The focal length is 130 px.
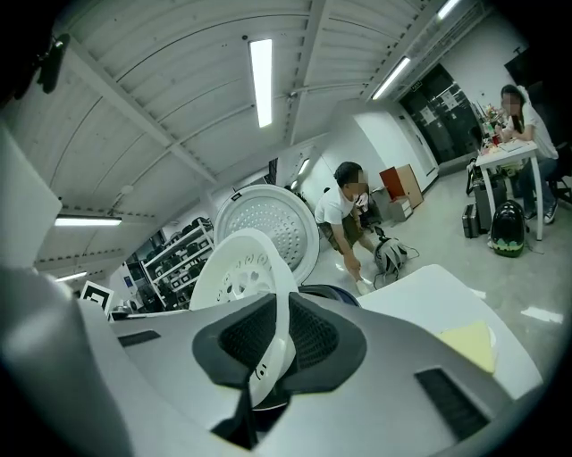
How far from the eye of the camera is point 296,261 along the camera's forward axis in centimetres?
30.7

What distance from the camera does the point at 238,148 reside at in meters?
2.48

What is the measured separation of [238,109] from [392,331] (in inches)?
93.15

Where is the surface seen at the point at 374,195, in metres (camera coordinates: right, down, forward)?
(1.926, -0.650, 2.514)

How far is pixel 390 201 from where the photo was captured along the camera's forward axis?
2.33 metres

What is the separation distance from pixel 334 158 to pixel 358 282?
3419 mm

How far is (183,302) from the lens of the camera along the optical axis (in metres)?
2.40

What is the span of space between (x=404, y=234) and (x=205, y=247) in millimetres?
3591

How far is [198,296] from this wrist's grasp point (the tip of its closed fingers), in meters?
0.17

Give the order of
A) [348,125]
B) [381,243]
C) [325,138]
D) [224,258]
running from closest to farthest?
[224,258] → [381,243] → [348,125] → [325,138]

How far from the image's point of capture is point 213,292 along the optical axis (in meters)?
0.19

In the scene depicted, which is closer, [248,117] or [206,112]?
[206,112]

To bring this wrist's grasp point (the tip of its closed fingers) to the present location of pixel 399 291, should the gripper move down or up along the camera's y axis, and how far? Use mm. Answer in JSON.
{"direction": "down", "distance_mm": 152}

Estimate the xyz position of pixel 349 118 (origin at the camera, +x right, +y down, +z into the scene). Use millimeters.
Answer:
(1431, -2339, 2304)

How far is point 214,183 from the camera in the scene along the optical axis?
2856mm

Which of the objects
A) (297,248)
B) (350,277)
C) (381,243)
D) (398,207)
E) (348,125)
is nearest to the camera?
(297,248)

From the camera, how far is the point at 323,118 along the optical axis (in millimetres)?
2694

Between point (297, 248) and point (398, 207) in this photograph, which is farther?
point (398, 207)

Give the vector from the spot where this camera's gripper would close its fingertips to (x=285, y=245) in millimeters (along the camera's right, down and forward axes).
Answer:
(10, -8, 206)

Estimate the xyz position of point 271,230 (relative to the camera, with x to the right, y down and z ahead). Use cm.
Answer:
(-3.0, 1.2, 31.7)

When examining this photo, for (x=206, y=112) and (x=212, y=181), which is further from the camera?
(x=212, y=181)

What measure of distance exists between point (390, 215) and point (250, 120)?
3247mm

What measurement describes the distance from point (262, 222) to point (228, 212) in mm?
94

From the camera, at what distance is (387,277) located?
47.41 inches

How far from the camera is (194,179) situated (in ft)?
8.35

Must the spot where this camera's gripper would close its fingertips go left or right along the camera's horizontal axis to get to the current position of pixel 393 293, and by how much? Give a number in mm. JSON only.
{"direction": "right", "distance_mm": 352}

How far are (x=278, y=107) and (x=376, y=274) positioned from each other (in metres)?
2.93
